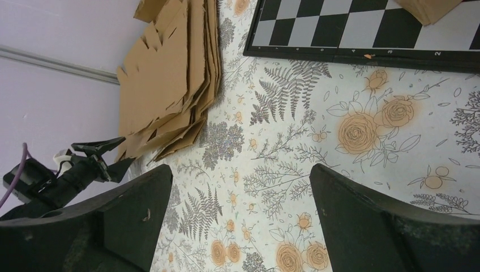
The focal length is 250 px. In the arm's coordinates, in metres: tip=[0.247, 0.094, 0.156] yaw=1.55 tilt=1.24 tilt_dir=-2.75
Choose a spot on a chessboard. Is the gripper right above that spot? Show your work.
Chessboard: pixel (365, 32)
Spot straight below the gripper: (356, 173)
Error right in the picture ≈ 0.031 m
Error up in the picture ≈ 0.134 m
Picture right, in the arm's axes = (cos(yaw), sin(yaw)) = (cos(1.55), sin(1.55)) = (0.021, 1.000)
Picture up, in the arm's axes = (-sin(yaw), cos(yaw)) = (-1.000, 0.021)
Move = error right × picture right + error up × picture up = 0.031 × (0.021, 1.000) + 0.134 × (-1.000, 0.021) = (-0.133, 0.034) m
Target = tip + move = (0.247, 0.094) + (-0.133, 0.034) = (0.114, 0.128) m
Length of the move = √((-0.133)² + 0.034²) = 0.137 m
Lined up (within 0.02 m)? 0.137 ≥ 0.02, so no
